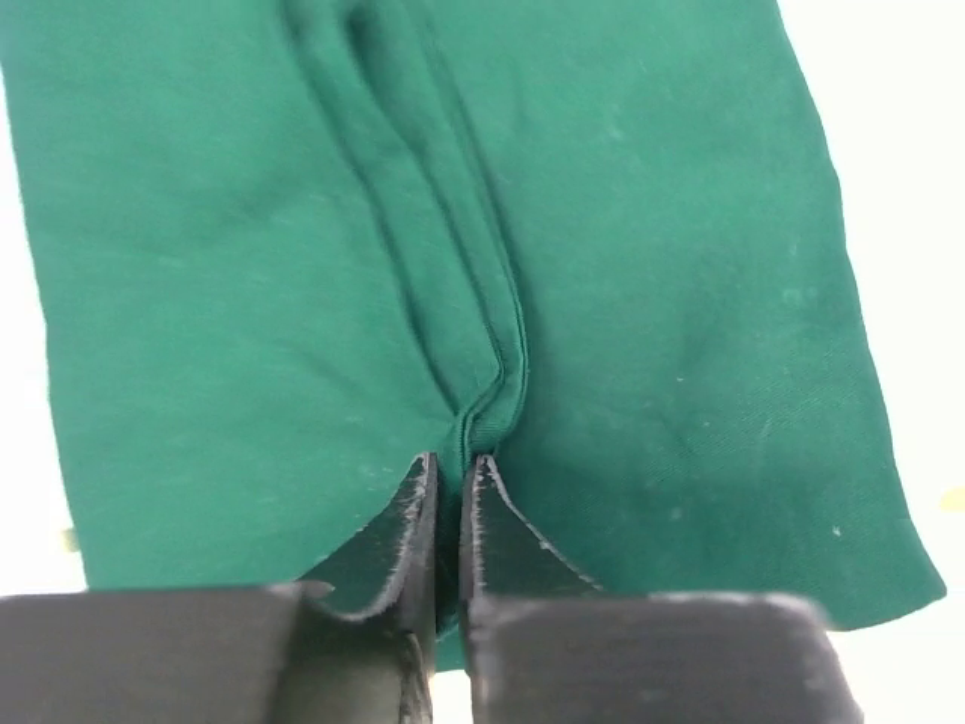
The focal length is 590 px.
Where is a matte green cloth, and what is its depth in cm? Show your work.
Pixel: (347, 237)
Endpoints: (45, 313), (860, 313)
Size in pixels = 860 - 45 = 815 px
Real size ≈ 23.7 cm
Depth = focal length * real size / size in pixels = 590 * 23.7 / 815 = 17.2 cm
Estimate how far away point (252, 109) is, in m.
0.168
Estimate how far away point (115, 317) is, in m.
0.185
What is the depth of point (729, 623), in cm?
3.2
